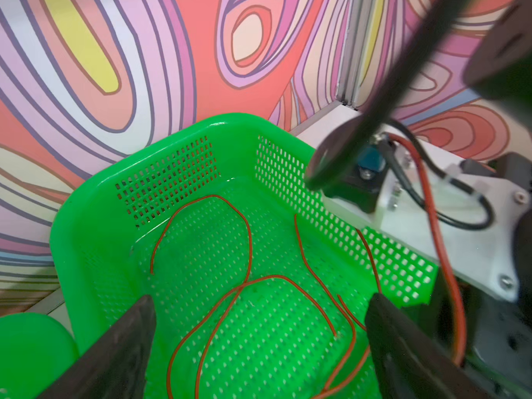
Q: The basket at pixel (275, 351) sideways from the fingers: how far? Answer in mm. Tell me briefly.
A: From here, 16mm to the right.
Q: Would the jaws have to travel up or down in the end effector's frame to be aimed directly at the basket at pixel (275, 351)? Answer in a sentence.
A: It's down.
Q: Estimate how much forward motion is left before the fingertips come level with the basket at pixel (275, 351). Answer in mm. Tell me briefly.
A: 87mm forward.
